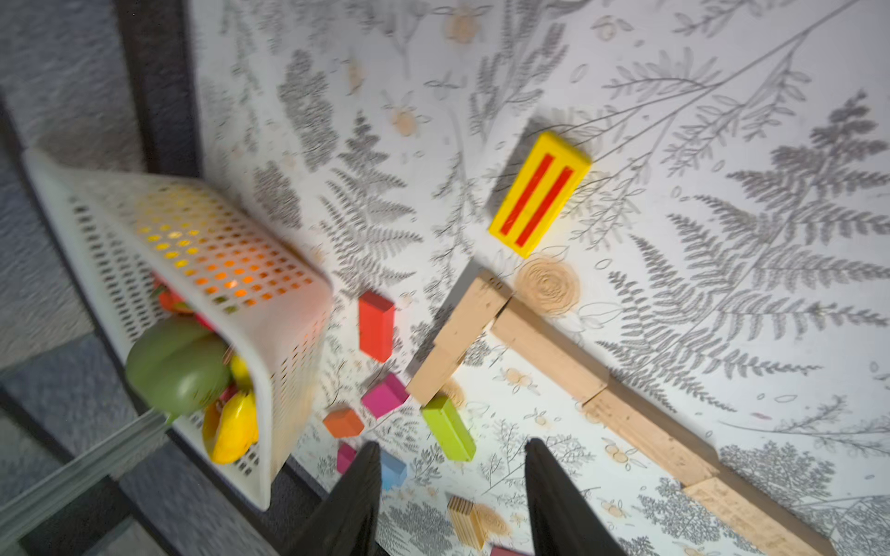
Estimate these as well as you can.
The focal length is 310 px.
The yellow striped block: how wide?
[A] 0.028 meters
[B] 0.048 meters
[A]
Work out how far the yellow striped block is from the camera's viewpoint.
[A] 0.044 meters
[B] 0.084 meters
[C] 0.161 meters
[D] 0.023 meters
[C]
